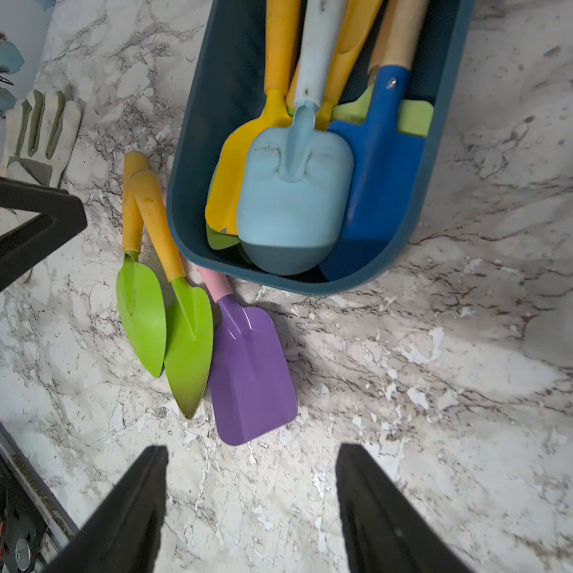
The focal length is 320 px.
Query: How far off is the purple shovel located at column 252, row 392 from the hand's fingertips?
Result: 5.8 in
Query: Still short of the narrow green shovel located at column 189, row 315 after the jaws advance 4 in straight ahead?
Result: Yes
Query: Which way should the end effector shift to line up with the narrow green shovel located at column 189, row 315, left or right?
Result: Left
